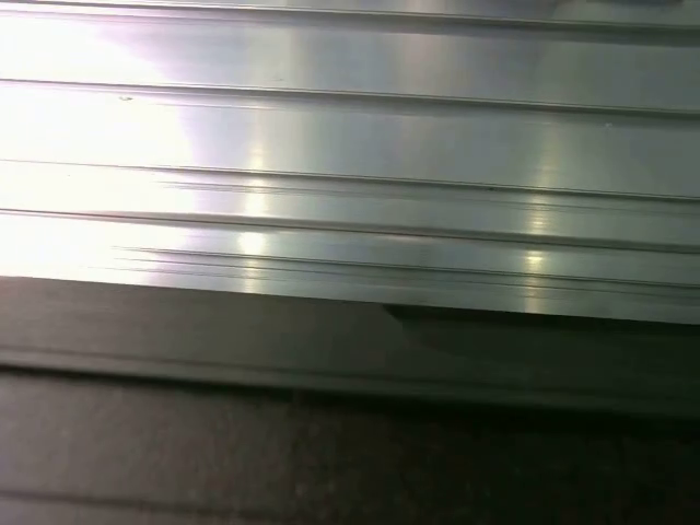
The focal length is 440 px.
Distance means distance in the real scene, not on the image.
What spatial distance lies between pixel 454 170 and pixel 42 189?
203 mm

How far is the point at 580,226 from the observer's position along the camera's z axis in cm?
20.2

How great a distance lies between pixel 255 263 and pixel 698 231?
0.700 ft

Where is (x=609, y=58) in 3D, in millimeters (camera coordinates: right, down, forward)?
(120, -97, 196)

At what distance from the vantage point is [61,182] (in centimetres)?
21.3

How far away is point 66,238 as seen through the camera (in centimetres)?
22.8

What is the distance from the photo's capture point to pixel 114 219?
0.717 feet

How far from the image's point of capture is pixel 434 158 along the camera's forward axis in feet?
0.656

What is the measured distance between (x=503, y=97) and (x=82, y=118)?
0.658ft

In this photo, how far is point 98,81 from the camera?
0.680ft

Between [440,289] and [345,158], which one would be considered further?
[440,289]

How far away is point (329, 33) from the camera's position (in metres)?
0.203

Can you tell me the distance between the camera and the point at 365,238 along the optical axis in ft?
0.710

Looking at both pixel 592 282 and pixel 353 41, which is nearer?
pixel 353 41

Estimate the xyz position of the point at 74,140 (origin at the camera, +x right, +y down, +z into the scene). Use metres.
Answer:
(-0.132, -0.063, 0.208)

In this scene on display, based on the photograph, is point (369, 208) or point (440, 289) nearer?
point (369, 208)

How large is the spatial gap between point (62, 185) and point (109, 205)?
0.025 meters

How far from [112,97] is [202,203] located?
67 millimetres

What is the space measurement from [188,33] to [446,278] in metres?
0.175

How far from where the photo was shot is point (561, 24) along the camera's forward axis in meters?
0.198

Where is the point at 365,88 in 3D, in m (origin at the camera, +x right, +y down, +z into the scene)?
(0.008, -0.085, 0.202)
